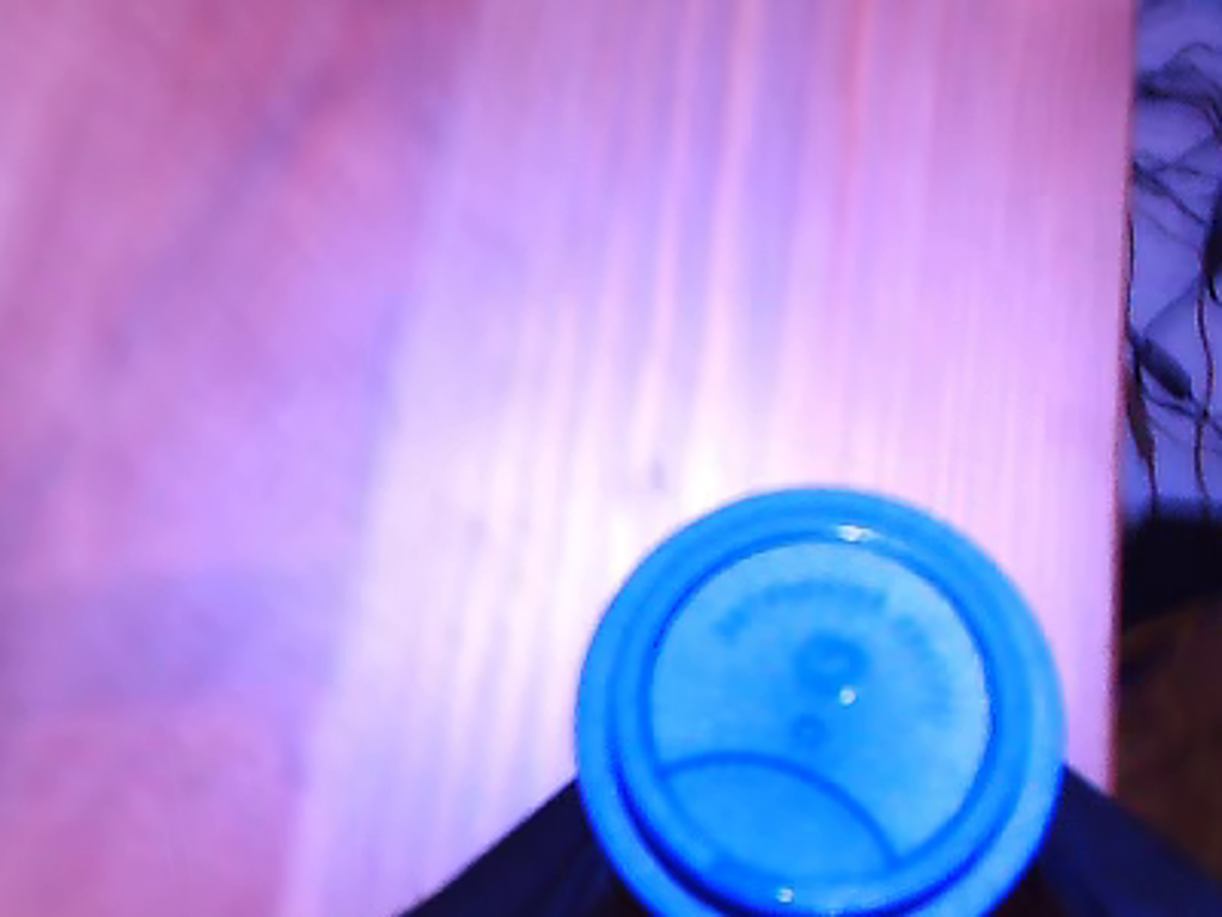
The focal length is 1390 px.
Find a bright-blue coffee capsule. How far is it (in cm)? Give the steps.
Location: (823, 716)
Edges: (578, 733), (1061, 733)
Apparent size = 1061 − 578 = 483 px
Actual size ≈ 3.4 cm
Distance from the camera = focal length × actual size / apparent size = 1390 × 3.4 / 483 = 9.8 cm
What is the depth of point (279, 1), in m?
0.174
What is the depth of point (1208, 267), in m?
0.956
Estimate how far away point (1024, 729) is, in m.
0.096
